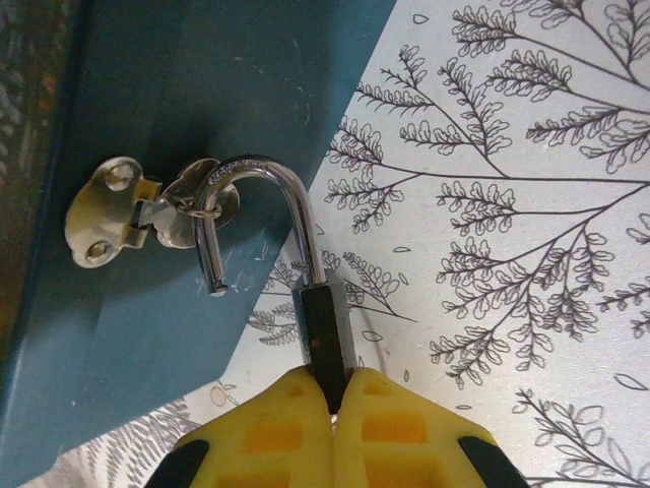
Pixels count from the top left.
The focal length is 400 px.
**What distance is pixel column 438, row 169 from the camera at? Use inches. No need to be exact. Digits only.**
4

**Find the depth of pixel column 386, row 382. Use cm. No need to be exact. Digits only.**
8

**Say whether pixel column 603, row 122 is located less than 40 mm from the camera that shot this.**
nope

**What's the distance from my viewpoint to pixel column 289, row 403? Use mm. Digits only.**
76

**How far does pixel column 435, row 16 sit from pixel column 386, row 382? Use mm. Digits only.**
90

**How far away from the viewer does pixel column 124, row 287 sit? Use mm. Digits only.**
90

